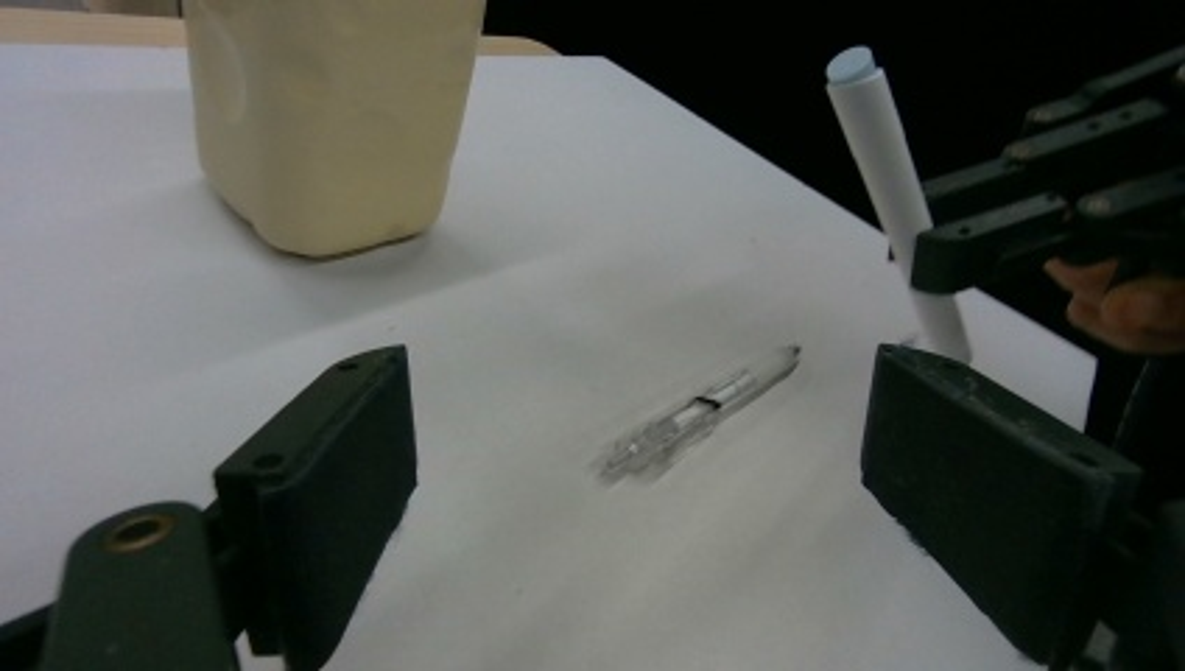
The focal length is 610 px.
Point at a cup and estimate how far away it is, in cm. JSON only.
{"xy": [331, 79], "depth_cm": 19.5}
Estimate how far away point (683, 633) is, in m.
0.183
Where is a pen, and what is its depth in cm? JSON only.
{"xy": [644, 451], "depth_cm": 22.6}
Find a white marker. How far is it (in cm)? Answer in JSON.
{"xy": [856, 85], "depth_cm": 15.2}
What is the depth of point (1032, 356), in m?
0.416
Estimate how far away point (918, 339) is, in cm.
38.2
